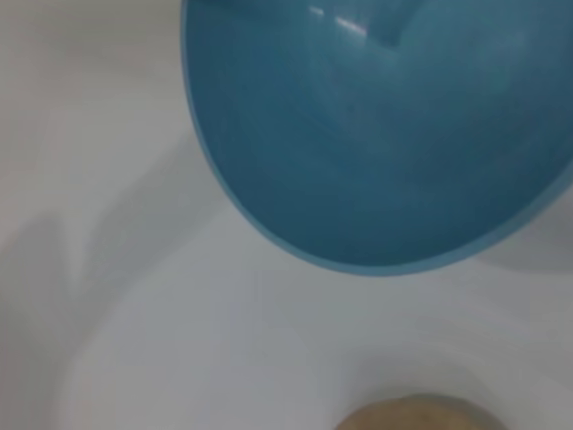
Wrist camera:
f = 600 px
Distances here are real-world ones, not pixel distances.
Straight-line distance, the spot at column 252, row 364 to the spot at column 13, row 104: 0.277 m.
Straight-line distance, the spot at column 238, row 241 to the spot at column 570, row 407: 0.170 m.
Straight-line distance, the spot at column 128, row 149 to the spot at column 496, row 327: 0.235 m.
